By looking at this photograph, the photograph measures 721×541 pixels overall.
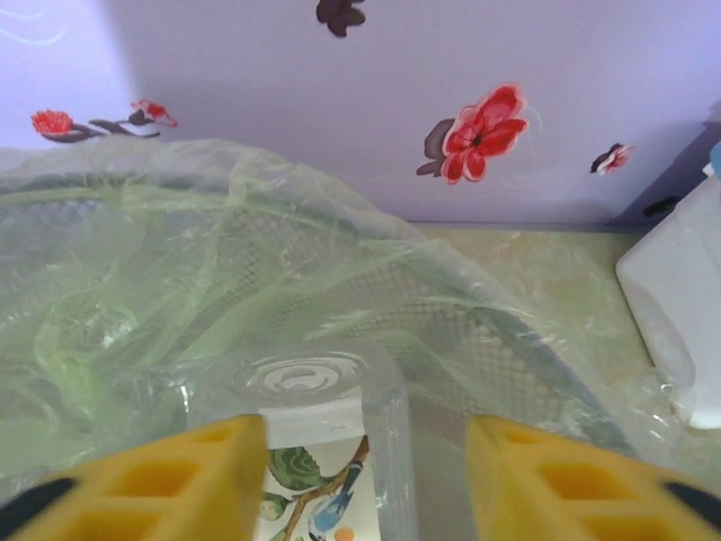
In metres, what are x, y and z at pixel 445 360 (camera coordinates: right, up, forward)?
(0.026, -0.027, 0.134)

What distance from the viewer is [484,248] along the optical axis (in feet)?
1.59

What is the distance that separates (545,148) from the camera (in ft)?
1.38

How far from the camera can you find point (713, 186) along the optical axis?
0.37 metres

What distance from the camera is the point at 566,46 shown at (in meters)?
0.32

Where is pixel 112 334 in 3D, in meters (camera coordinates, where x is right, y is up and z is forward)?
(-0.085, -0.022, 0.150)

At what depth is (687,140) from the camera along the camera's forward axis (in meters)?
0.43

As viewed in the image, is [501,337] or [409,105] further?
[409,105]

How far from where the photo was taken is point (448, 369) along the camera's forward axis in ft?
0.44

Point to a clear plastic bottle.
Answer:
[316,395]

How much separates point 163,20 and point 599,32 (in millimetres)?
300

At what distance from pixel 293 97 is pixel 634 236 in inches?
17.47

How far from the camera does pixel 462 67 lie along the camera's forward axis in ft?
1.08

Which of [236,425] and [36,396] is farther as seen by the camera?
[36,396]

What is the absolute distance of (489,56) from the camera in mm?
324

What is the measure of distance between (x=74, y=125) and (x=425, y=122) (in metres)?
0.28

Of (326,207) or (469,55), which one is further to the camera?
(469,55)

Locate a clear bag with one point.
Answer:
(225,248)

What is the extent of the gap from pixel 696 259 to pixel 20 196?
0.48 metres
